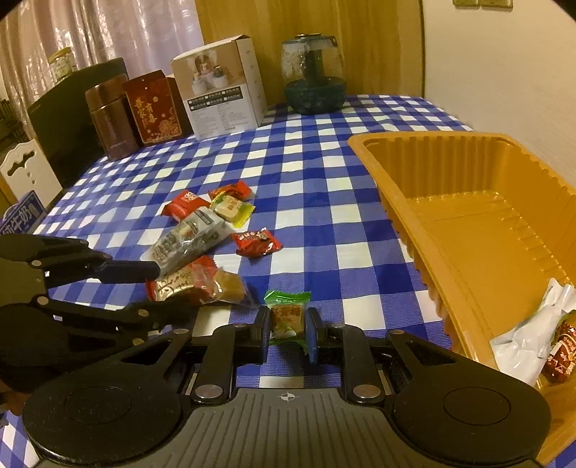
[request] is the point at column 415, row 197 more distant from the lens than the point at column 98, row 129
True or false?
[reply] false
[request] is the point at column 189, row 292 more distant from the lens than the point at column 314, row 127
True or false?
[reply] false
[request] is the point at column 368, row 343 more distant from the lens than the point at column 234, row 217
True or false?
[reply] false
